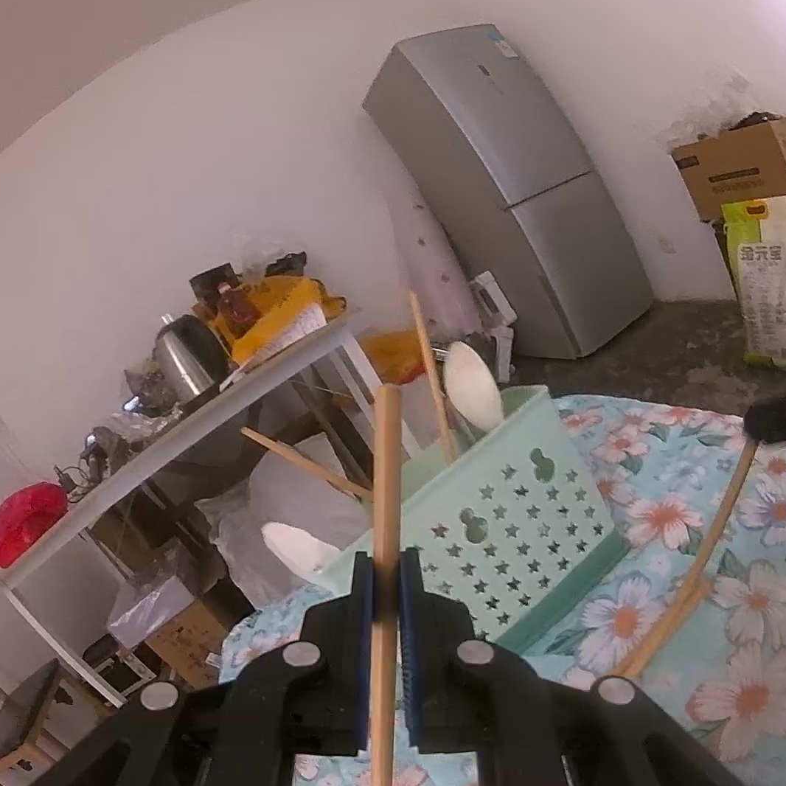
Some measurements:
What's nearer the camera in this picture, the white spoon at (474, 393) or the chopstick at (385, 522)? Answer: chopstick
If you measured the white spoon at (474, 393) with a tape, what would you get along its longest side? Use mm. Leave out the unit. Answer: 57
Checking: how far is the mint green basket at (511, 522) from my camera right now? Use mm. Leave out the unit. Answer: 269
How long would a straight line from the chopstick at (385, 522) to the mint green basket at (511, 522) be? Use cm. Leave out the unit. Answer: 17.7
